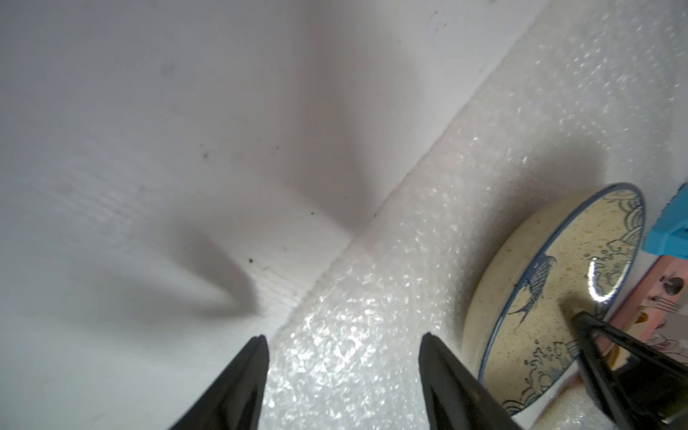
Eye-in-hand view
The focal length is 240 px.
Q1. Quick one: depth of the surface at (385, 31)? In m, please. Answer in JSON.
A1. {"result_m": 0.086}

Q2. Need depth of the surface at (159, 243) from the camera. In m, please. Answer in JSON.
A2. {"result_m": 0.077}

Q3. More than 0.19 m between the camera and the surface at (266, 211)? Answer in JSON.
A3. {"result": false}

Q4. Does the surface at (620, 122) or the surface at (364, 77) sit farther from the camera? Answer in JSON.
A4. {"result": "surface at (620, 122)"}

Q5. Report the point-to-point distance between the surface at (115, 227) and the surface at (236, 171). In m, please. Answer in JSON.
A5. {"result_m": 0.037}

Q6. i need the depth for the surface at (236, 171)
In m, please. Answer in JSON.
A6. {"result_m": 0.080}

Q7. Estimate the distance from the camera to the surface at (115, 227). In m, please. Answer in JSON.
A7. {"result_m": 0.071}

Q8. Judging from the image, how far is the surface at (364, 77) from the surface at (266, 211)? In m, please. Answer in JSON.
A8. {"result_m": 0.059}

